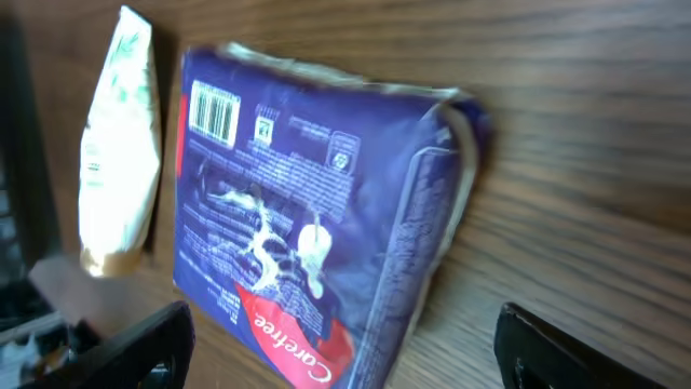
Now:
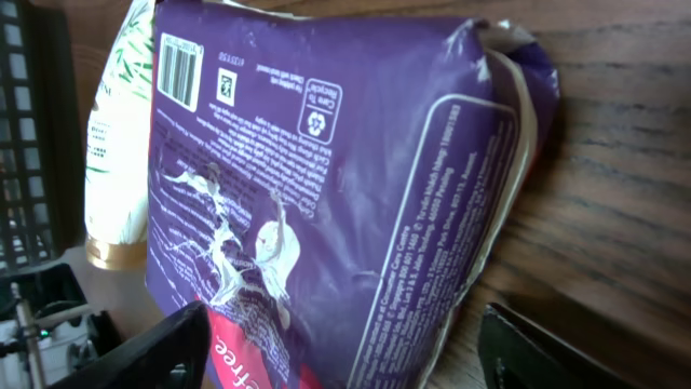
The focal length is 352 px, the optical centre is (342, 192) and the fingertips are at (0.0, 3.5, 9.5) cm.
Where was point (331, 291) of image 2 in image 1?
[357, 268]
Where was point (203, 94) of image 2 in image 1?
[241, 133]
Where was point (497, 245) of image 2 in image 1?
[457, 230]
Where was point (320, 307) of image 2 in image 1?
[348, 279]
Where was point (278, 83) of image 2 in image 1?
[309, 131]
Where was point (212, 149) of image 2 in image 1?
[253, 174]
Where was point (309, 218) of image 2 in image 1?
[339, 221]
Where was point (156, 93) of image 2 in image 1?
[187, 126]
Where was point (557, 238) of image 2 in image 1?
[493, 223]
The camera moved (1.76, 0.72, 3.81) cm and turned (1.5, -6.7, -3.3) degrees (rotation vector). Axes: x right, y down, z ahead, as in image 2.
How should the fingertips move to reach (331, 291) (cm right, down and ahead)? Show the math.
Match in image 1: (357, 268)
Lens distortion: small
Without the rotation = (357, 268) rotated by (-1.5, 6.7, 3.3) degrees = (394, 281)
Shift in x = 394 − 331 = 63 px
Pixels from centre = 394 − 342 = 52 px
Depth = (focal length × move right − pixels from centre × move ahead) ÷ shift = (352 × 1.76 − 52 × 3.81) ÷ 63 = (619.52 − 198.12) ÷ 63 = 421.4 ÷ 63 = 6.7 cm
Right of the camera = (x − centre x) × depth ÷ focal length = (331 − 342) × 6.7 ÷ 352 = -0.2 cm
Down from the camera = (y − centre y) × depth ÷ focal length = (291 − 192) × 6.7 ÷ 352 = 1.9 cm
Offset = (right, down, depth) − fingertips = (-0.2, 1.9, 6.7) − (0.0, 3.5, 9.5) = (-0.2, -1.6, -2.8) cm
Between the fingers? no
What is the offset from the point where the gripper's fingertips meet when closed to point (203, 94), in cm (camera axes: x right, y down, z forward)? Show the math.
Match in image 1: (241, 133)
Lens distortion: small
Without the rotation = (241, 133) rotated by (-1.5, 6.7, 3.3) degrees = (288, 139)
Shift in x = 288 − 203 = 85 px
Pixels from centre = 288 − 342 = -54 px
Depth = (focal length × move right − pixels from centre × move ahead) ÷ shift = (352 × 1.76 − (-54) × 3.81) ÷ 85 = (619.52 − (-205.74)) ÷ 85 = 825.26 ÷ 85 = 9.7 cm
Right of the camera = (x − centre x) × depth ÷ focal length = (203 − 342) × 9.7 ÷ 352 = -3.8 cm
Down from the camera = (y − centre y) × depth ÷ focal length = (94 − 192) × 9.7 ÷ 352 = -2.7 cm
Offset = (right, down, depth) − fingertips = (-3.8, -2.7, 9.7) − (0.0, 3.5, 9.5) = (-3.8, -6.2, 0.2) cm
Between the fingers? no
